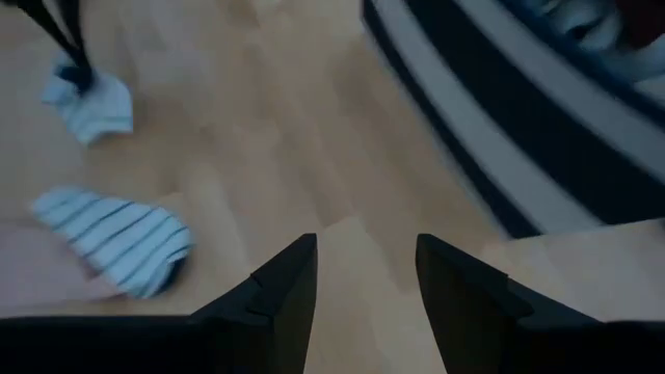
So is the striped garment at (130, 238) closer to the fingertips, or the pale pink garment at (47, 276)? the striped garment
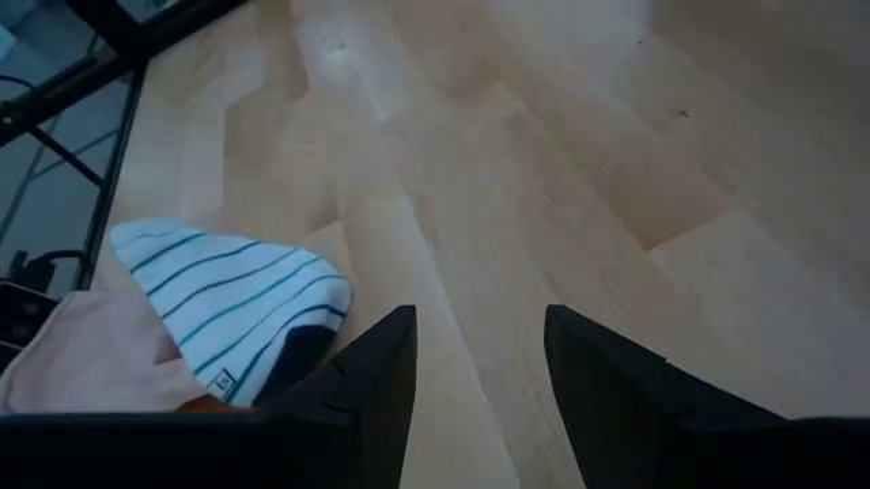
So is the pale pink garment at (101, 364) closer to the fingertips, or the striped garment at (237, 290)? the striped garment
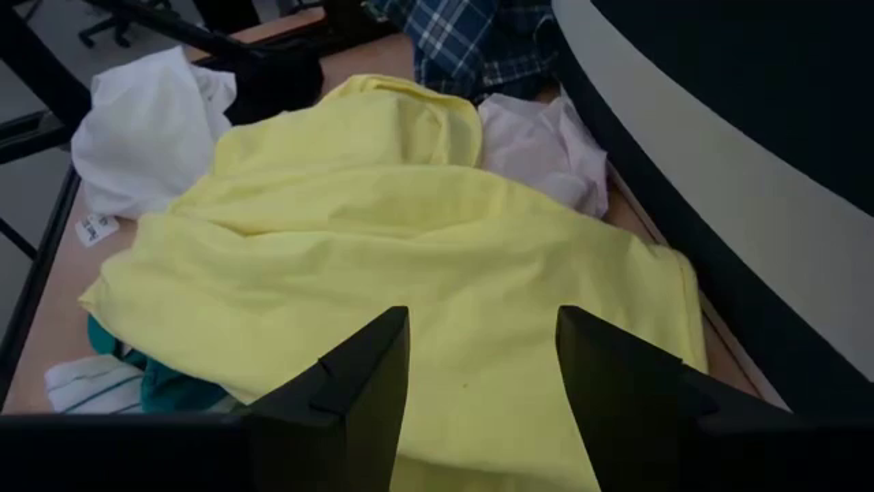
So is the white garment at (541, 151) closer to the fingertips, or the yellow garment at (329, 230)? the yellow garment
